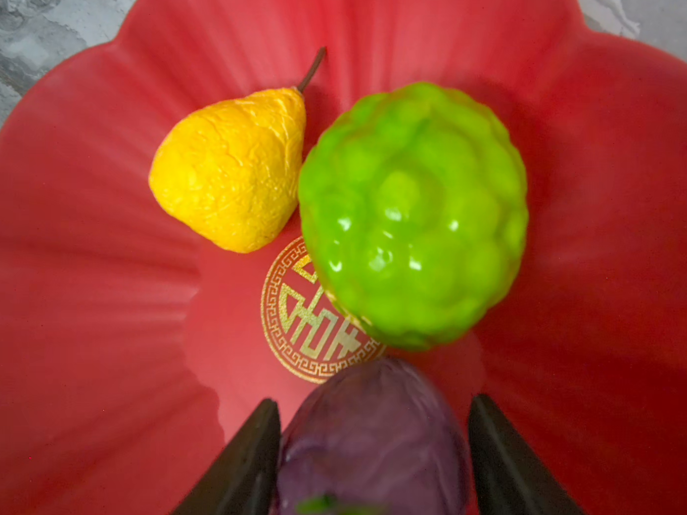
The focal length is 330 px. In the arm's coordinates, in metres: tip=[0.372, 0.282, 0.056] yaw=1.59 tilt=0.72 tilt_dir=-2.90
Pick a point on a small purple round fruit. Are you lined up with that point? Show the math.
Small purple round fruit: pixel (370, 444)
Where the gripper would land if it went straight down: (366, 415)
Offset right in the image ≈ 0.003 m
Offset up in the image ≈ -0.003 m
Image right, in the arm's axes = (cos(yaw), sin(yaw)) = (cos(1.59), sin(1.59)) = (-0.019, 1.000)
Image up, in the arm's axes = (-sin(yaw), cos(yaw)) = (-1.000, -0.019)
Move = offset right × image right + offset up × image up = 0.003 × (-0.019, 1.000) + (-0.003) × (-1.000, -0.019) = (0.003, 0.003) m
New position = tip + move = (0.372, 0.282) + (0.003, 0.003) = (0.375, 0.285) m
Distance to move = √(0.003² + 0.003²) = 0.004 m
Lined up (within 0.02 m)? 0.004 < 0.02, so yes
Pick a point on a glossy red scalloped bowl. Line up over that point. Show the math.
Glossy red scalloped bowl: pixel (72, 346)
Where the gripper would land if it went straight down: (366, 415)
Offset right in the image ≈ -0.122 m
Offset up in the image ≈ 0.015 m
Image right, in the arm's axes = (cos(yaw), sin(yaw)) = (cos(1.59), sin(1.59)) = (-0.019, 1.000)
Image up, in the arm's axes = (-sin(yaw), cos(yaw)) = (-1.000, -0.019)
Move = offset right × image right + offset up × image up = -0.122 × (-0.019, 1.000) + 0.015 × (-1.000, -0.019) = (-0.013, -0.122) m
New position = tip + move = (0.372, 0.282) + (-0.013, -0.122) = (0.359, 0.160) m
Distance to move = √((-0.013)² + (-0.122)²) = 0.123 m
Lined up before the move (within 0.02 m)? 0.123 ≥ 0.02, so no
